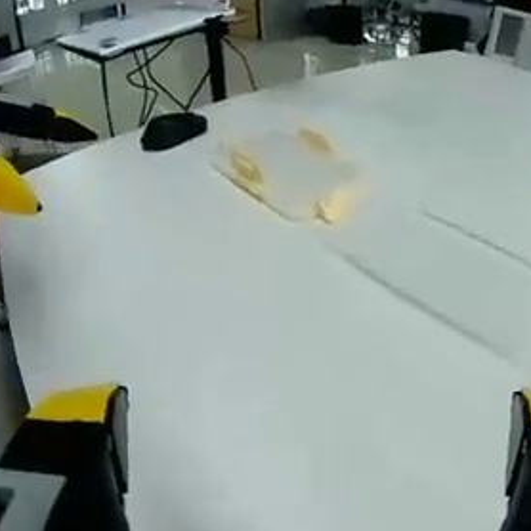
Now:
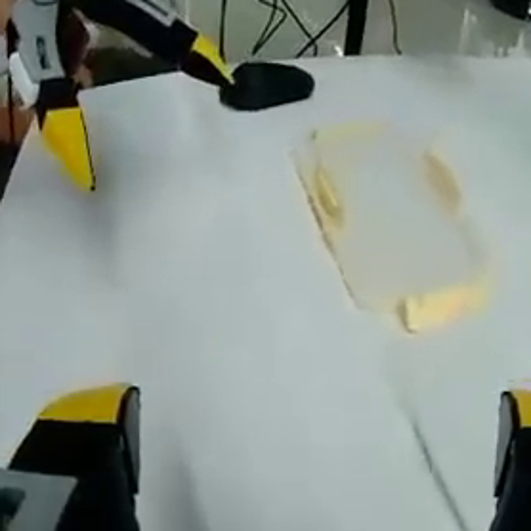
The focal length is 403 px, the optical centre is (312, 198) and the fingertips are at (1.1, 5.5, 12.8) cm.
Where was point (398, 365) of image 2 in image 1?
[328, 241]
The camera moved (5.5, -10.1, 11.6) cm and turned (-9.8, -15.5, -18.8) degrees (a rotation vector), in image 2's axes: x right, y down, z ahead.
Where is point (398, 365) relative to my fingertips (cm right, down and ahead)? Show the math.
In image 1: (328, 241)
Lens distortion: too large to triangulate
Depth ≈ 21.9 cm
Right of the camera ≈ 5.0 cm
Down from the camera ≈ 9.8 cm
Offset = (right, down, depth) − fingertips = (5.0, 9.8, 21.9) − (1.1, 5.5, 12.8) = (3.9, 4.3, 9.1) cm
Between the fingers? no
